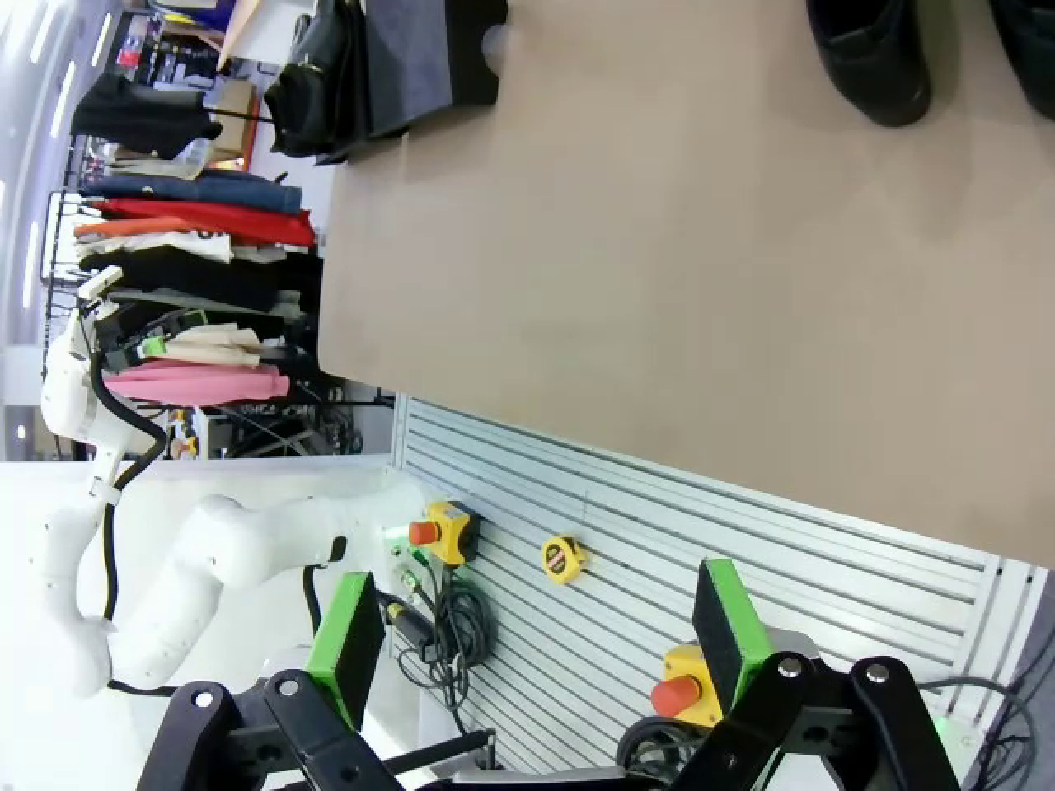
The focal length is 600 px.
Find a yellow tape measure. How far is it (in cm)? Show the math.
Pixel: (562, 552)
Edges: (562, 536), (562, 582)
Apparent size = 582 - 536 = 46 px
Actual size ~ 6.0 cm
Distance from the camera = focal length * actual size / apparent size = 600 * 6.0 / 46 = 78.3 cm
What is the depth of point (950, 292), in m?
0.306
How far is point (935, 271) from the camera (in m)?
0.313
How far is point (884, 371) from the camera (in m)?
0.346
